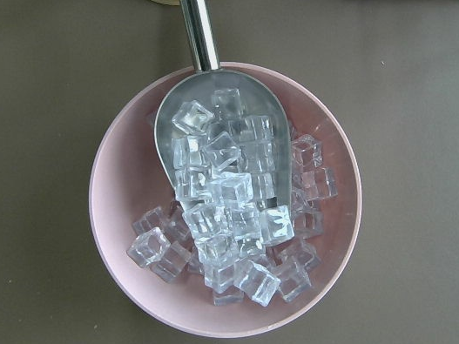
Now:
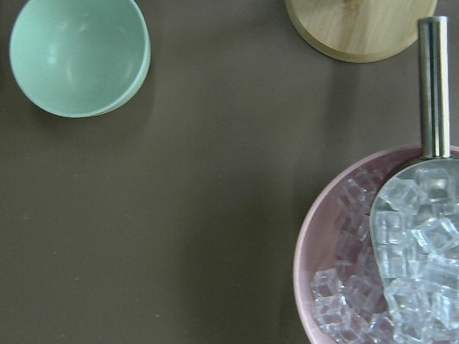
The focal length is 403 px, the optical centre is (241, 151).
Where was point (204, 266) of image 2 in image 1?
[51, 224]
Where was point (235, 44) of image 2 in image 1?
[64, 0]
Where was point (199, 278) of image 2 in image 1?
[48, 236]
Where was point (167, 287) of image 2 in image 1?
[17, 249]
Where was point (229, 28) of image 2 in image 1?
out of view
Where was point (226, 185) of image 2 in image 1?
[66, 141]
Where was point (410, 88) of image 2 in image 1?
[236, 24]
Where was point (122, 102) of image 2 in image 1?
out of view
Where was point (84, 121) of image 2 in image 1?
out of view
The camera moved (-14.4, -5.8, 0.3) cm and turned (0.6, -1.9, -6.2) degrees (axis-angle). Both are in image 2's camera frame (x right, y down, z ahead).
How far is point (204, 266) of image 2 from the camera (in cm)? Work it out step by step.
In image 1: (51, 224)
Lens distortion: small
With the camera's turn undone = (51, 224) rotated by (-0.6, 1.9, 6.2) degrees = (60, 207)
Parallax in x = 60 - 204 = -144 px
Pixels from centre = 60 - 241 = -181 px
Depth = (focal length * move right - pixels from centre * move ahead) / parallax = (403 * (-14.4) - (-181) * 0.3) / (-144) = (-5803.2 - (-54.3)) / (-144) = -5748.9 / (-144) = 39.9 cm
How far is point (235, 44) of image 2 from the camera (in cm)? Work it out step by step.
In image 1: (64, 0)
Lens distortion: small
With the camera's turn undone = (64, 0) rotated by (-0.6, 1.9, 6.2) degrees = (97, -10)
Parallax in x = 97 - 235 = -138 px
Pixels from centre = 97 - 241 = -144 px
Depth = (focal length * move right - pixels from centre * move ahead) / parallax = (403 * (-14.4) - (-144) * 0.3) / (-138) = (-5803.2 - (-43.2)) / (-138) = -5760 / (-138) = 41.7 cm
